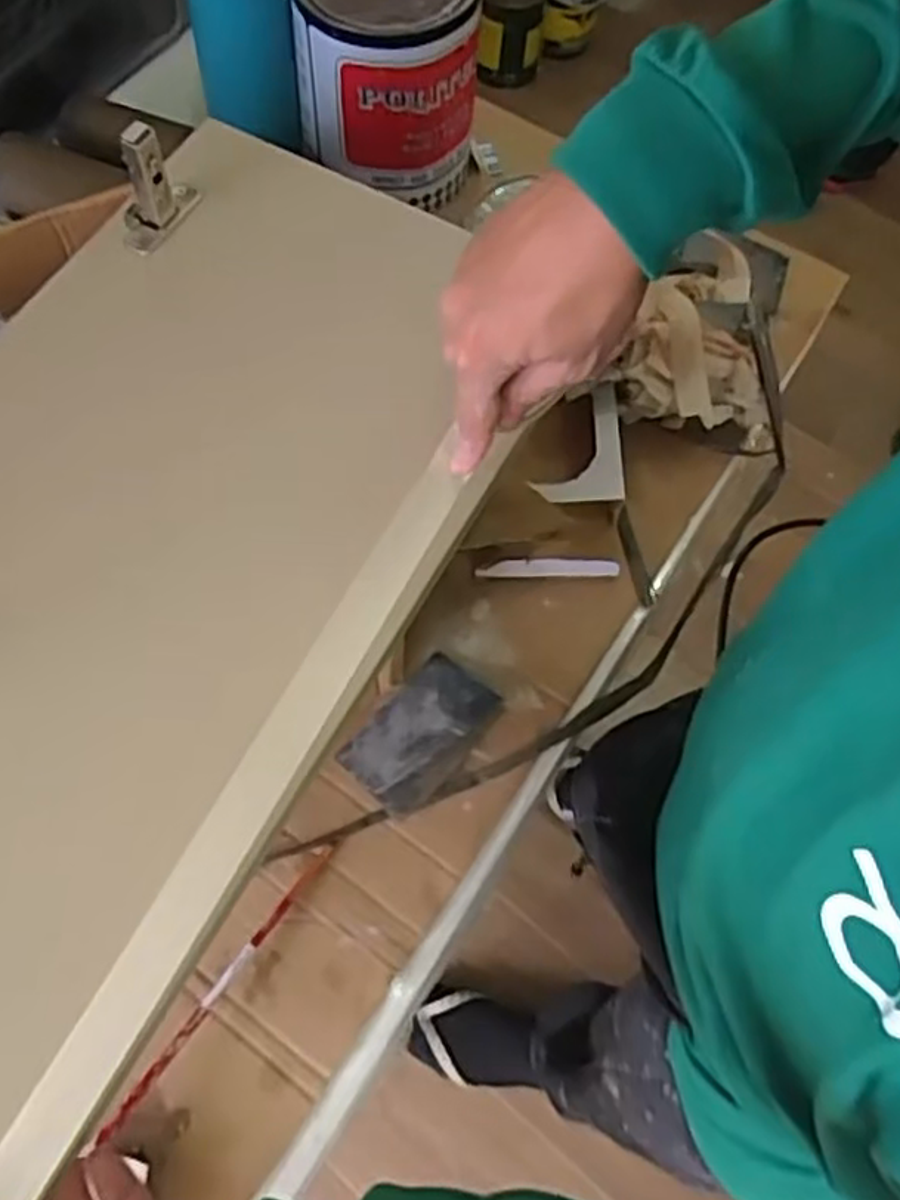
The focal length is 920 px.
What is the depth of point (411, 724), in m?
0.652
